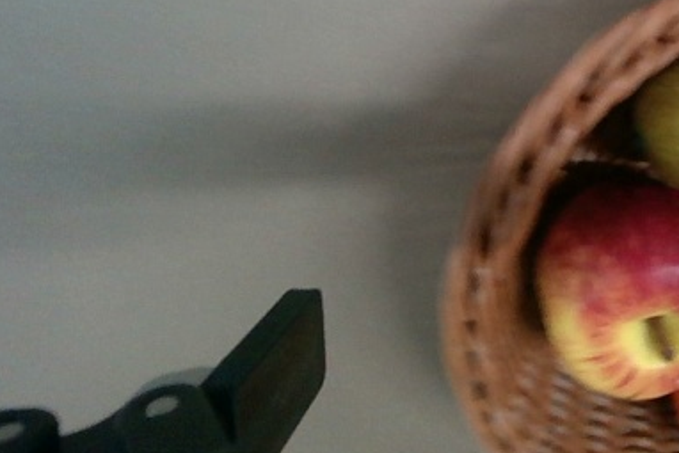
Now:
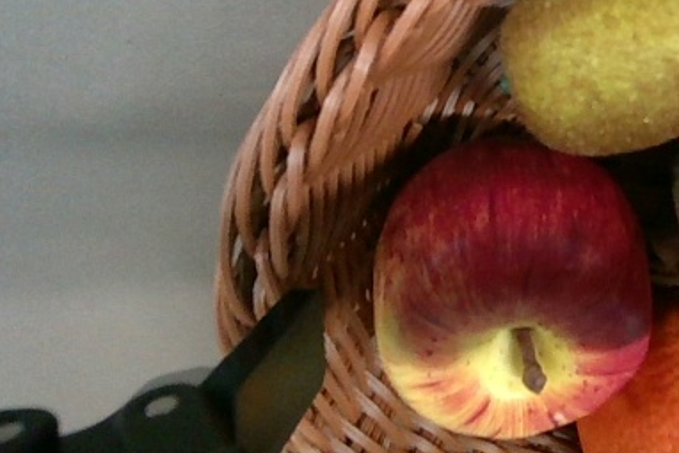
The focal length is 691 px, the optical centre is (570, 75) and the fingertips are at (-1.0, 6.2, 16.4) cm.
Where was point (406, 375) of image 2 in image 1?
[577, 352]
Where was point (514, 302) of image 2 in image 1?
[656, 298]
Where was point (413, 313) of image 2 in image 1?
[585, 307]
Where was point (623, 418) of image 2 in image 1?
out of view
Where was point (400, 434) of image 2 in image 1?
[544, 401]
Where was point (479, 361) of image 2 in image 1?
[629, 341]
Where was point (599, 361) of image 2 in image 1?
out of view
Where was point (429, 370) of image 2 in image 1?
[595, 347]
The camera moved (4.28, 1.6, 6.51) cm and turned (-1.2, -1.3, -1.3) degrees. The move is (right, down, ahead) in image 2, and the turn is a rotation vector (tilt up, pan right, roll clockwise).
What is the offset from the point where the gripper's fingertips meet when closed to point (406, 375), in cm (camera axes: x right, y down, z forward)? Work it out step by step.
In image 1: (577, 352)
Lens distortion: small
Corrected for the turn = (577, 352) rotated by (1.2, 1.3, 1.3) degrees = (586, 336)
Disparity in x = 586 - 406 = 180 px
Pixels from centre = 586 - 570 = 16 px
Depth = (focal length * move right - pixels from centre * move ahead) / disparity = (691 * 4.28 - 16 * 6.51) / 180 = (2957.48 - 104.16) / 180 = 2853.32 / 180 = 15.9 cm
Right of the camera = (x - centre x) * depth / focal length = (406 - 570) * 15.9 / 691 = -3.8 cm
Down from the camera = (y - centre y) * depth / focal length = (375 - 75) * 15.9 / 691 = 6.9 cm
From the fingertips = (right, down, depth) - fingertips = (-3.8, 6.9, 15.9) - (-1.0, 6.2, 16.4) = (-2.8, 0.7, -0.5) cm
If I closed now, would that point be between the fingertips? maybe
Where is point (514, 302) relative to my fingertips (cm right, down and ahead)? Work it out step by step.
In image 1: (656, 298)
Lens distortion: small
Corrected for the turn = (656, 298) rotated by (1.2, 1.3, 1.3) degrees = (666, 285)
Disparity in x = 666 - 514 = 152 px
Pixels from centre = 666 - 570 = 96 px
Depth = (focal length * move right - pixels from centre * move ahead) / disparity = (691 * 4.28 - 96 * 6.51) / 152 = (2957.48 - 624.96) / 152 = 2332.52 / 152 = 15.3 cm
Right of the camera = (x - centre x) * depth / focal length = (514 - 570) * 15.3 / 691 = -1.2 cm
Down from the camera = (y - centre y) * depth / focal length = (302 - 75) * 15.3 / 691 = 5.0 cm
From the fingertips = (right, down, depth) - fingertips = (-1.2, 5.0, 15.3) - (-1.0, 6.2, 16.4) = (-0.2, -1.2, -1.1) cm
If I closed now, would that point be between the fingertips? maybe
